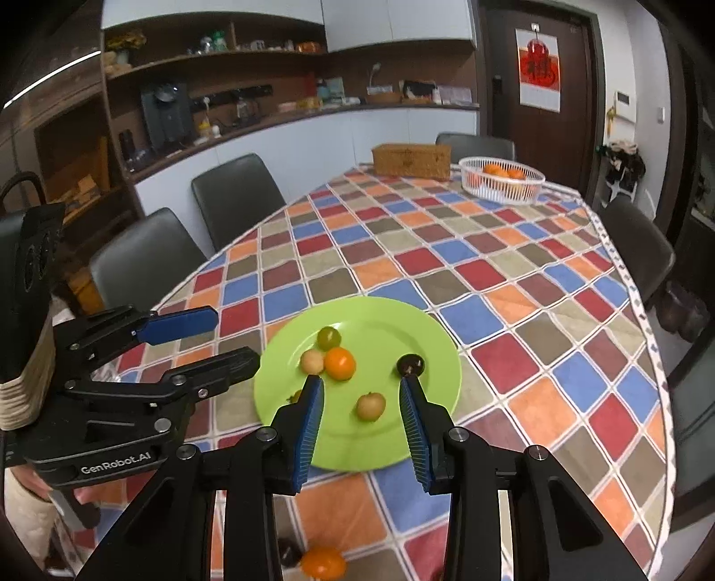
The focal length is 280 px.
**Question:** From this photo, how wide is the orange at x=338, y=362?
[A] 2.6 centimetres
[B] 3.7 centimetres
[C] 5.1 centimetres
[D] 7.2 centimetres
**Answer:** [B]

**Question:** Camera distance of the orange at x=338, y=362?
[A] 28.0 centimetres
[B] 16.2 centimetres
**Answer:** [A]

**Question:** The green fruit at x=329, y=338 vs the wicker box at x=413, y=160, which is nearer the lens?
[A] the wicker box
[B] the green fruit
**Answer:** [B]

